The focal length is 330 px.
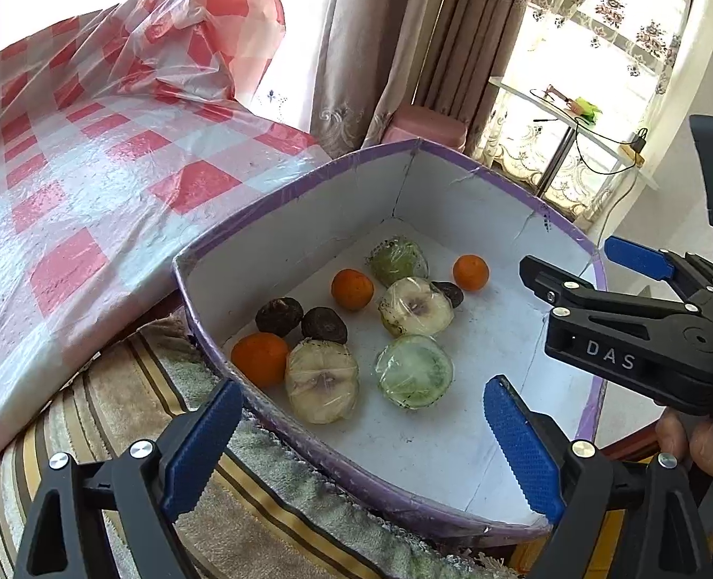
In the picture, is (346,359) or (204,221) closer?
(204,221)

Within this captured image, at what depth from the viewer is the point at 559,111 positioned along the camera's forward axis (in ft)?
2.708

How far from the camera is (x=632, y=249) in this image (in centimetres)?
16.4

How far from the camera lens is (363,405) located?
9.82 inches

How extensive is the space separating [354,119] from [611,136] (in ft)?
3.916

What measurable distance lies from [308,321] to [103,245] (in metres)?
0.165

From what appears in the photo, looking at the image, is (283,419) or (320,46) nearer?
(283,419)

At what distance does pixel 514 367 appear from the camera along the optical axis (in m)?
0.300

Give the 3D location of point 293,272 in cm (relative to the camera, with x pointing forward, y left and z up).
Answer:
(29.7, 5.8, 1.6)

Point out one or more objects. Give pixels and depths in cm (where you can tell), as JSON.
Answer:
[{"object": "striped fringed cloth", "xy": [282, 500], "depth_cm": 11.2}, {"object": "red-and-white checked plastic cover", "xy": [68, 180]}, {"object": "white cardboard box", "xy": [309, 196], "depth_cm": 25.3}]

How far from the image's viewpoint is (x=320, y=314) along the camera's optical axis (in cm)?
26.8

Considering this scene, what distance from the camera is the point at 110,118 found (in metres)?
0.281

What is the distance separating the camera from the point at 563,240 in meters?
0.306

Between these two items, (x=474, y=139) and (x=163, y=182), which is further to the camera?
(x=474, y=139)

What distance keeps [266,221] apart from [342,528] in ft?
0.636

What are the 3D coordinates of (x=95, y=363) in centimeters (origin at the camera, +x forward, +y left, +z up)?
(13.6, 14.4, -4.0)

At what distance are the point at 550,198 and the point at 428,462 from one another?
179.3 centimetres

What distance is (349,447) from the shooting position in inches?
8.82
